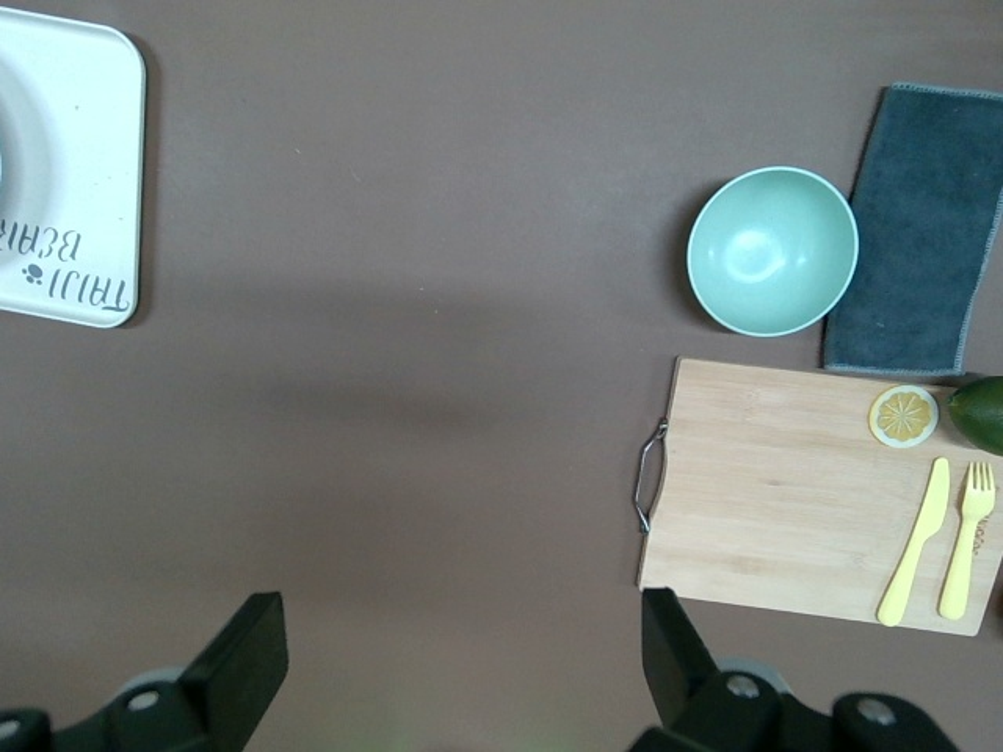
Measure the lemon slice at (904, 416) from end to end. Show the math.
Physical span ≈ 5.9 cm
Edge pixels: (869, 416), (937, 416)
Span in the image = 937 - 869 = 68 px
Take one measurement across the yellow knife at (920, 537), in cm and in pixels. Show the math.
Physical span ≈ 16.4 cm
Edge pixels: (888, 624), (948, 465)
Span in the image = √((948 - 888)² + (624 - 465)²) = 170 px
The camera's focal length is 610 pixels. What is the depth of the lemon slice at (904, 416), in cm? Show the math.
Depth = focal length × physical span / span in the image = 610 × 5.9 / 68 = 52.9 cm
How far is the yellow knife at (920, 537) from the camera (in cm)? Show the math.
Depth = focal length × physical span / span in the image = 610 × 16.4 / 170 = 58.8 cm
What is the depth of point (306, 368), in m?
0.581
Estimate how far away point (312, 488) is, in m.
0.607
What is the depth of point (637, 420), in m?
0.570
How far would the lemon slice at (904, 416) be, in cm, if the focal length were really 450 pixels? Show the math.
Depth = focal length × physical span / span in the image = 450 × 5.9 / 68 = 39.0 cm
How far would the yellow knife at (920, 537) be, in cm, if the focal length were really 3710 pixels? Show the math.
Depth = focal length × physical span / span in the image = 3710 × 16.4 / 170 = 357.9 cm
